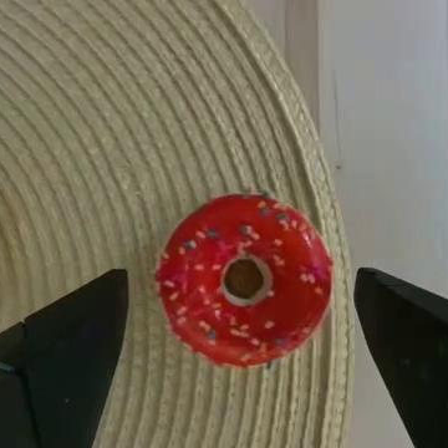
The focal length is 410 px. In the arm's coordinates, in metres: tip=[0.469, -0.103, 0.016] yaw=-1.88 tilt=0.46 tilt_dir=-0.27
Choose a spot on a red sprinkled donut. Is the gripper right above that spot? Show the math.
Red sprinkled donut: pixel (244, 279)
Going straight down, the gripper lands at: (252, 288)
Offset right in the image ≈ -0.002 m
Offset up in the image ≈ 0.003 m
Image right, in the arm's axes = (cos(yaw), sin(yaw)) = (cos(-1.88), sin(-1.88)) = (-0.304, -0.953)
Image up, in the arm's axes = (-sin(yaw), cos(yaw)) = (0.953, -0.304)
Move = offset right × image right + offset up × image up = -0.002 × (-0.304, -0.953) + 0.003 × (0.953, -0.304) = (0.003, 0.001) m
Target = tip + move = (0.469, -0.103) + (0.003, 0.001) = (0.472, -0.102) m
Length of the move = √(0.003² + 0.001²) = 0.003 m
Lined up (within 0.02 m)? 0.003 < 0.02, so yes
